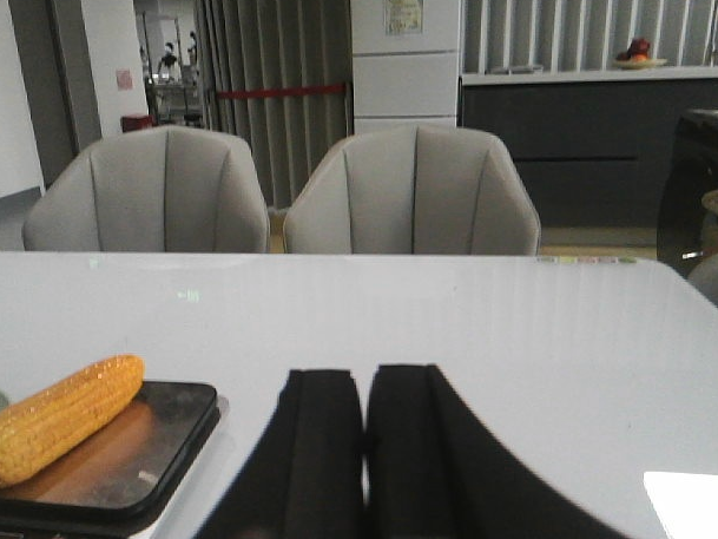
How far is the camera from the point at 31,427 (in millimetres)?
369

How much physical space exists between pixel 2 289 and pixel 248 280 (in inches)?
13.44

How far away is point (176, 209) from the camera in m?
1.23

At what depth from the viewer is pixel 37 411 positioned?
0.38 metres

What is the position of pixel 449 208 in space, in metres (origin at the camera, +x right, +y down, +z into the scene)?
(0.179, -0.121, 1.146)

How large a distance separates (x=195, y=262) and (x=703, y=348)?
67.4 cm

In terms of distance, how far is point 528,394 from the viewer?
525 mm

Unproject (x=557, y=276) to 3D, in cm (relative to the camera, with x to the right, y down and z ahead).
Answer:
(26.8, 0.9, 79.5)

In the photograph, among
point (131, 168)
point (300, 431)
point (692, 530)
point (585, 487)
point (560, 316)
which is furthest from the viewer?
point (131, 168)

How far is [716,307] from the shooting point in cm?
73.1

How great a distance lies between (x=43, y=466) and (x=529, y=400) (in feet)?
1.24

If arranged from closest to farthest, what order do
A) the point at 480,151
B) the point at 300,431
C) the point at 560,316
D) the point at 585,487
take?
1. the point at 300,431
2. the point at 585,487
3. the point at 560,316
4. the point at 480,151

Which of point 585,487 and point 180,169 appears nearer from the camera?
point 585,487

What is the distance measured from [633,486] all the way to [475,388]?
0.502 feet

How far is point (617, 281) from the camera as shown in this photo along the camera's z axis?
30.55 inches

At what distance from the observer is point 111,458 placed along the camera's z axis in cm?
39.2

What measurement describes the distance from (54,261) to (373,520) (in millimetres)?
970

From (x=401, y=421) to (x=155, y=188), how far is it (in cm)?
123.5

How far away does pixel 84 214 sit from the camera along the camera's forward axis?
1186mm

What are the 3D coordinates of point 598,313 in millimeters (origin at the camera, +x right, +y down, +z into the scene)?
(277, 50, 683)

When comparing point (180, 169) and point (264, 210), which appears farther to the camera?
point (180, 169)

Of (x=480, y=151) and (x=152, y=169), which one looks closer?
(x=480, y=151)

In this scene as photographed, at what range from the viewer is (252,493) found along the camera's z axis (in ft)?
0.25
